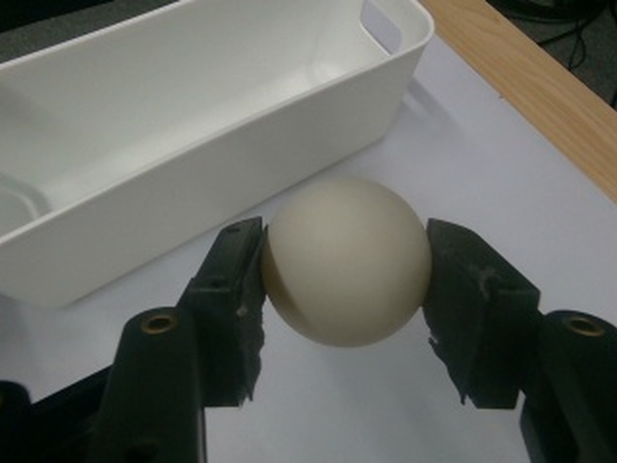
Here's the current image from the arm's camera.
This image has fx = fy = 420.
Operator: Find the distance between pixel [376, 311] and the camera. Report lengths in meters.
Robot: Approximately 0.086 meters.
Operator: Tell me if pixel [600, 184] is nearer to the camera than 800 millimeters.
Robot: Yes.
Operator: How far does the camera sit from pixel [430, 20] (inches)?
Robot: Approximately 9.1 inches.
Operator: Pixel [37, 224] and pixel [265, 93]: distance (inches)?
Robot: Approximately 7.9 inches.
